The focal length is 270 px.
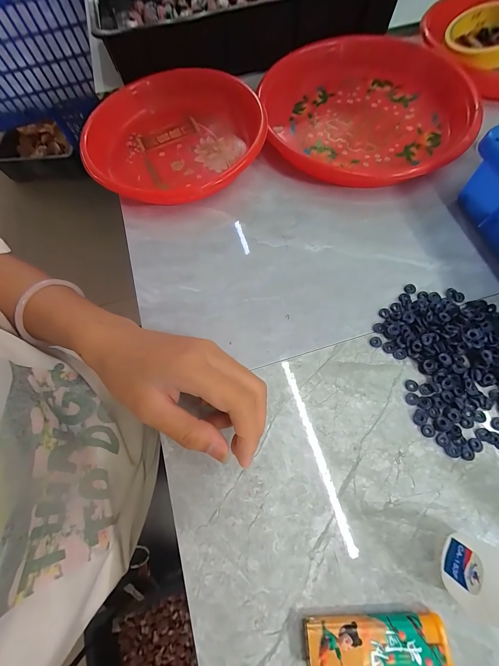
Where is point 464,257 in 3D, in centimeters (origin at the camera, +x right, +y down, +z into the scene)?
(20.1, -7.1, 24.9)

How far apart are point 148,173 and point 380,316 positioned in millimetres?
286

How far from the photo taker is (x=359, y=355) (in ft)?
0.716

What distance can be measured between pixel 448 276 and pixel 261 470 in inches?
9.27

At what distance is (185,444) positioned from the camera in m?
0.160

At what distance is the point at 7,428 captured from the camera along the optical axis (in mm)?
183

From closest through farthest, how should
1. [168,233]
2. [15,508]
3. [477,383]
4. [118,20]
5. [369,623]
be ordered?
[369,623] → [15,508] → [477,383] → [168,233] → [118,20]

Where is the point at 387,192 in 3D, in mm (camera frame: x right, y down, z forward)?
(148, -150, 285)

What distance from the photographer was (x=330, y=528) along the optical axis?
17.7 centimetres

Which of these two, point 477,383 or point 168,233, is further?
point 168,233

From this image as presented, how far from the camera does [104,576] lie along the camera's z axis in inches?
9.70

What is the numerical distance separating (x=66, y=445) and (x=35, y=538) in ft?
0.218

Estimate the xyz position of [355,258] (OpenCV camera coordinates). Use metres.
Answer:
(0.101, -0.071, 0.254)

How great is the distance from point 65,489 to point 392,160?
1.546 feet

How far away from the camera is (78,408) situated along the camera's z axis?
267 millimetres

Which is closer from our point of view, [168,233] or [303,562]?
[303,562]

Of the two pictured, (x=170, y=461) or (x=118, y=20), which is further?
(x=118, y=20)

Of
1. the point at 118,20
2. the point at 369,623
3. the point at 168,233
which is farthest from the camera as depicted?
the point at 118,20

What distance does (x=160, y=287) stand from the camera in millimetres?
249

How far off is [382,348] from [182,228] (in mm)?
226

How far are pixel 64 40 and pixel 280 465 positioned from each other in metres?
1.307

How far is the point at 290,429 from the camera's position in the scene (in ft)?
0.657

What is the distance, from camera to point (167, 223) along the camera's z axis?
28.4cm
